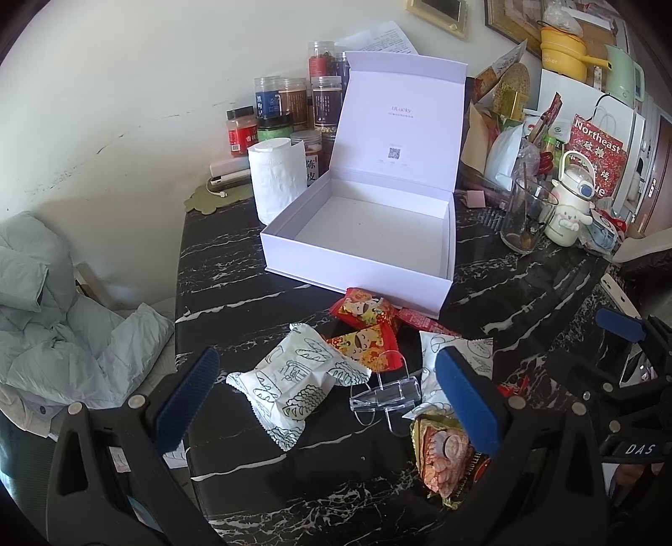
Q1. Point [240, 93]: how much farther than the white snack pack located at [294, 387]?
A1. approximately 285mm

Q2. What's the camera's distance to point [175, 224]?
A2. approximately 586mm

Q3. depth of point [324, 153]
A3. approximately 465mm

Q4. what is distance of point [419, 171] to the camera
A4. approximately 394mm

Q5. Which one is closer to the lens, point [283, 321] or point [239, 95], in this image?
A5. point [283, 321]

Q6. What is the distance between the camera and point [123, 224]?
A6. approximately 517mm

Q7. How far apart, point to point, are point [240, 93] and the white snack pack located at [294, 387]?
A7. approximately 581mm

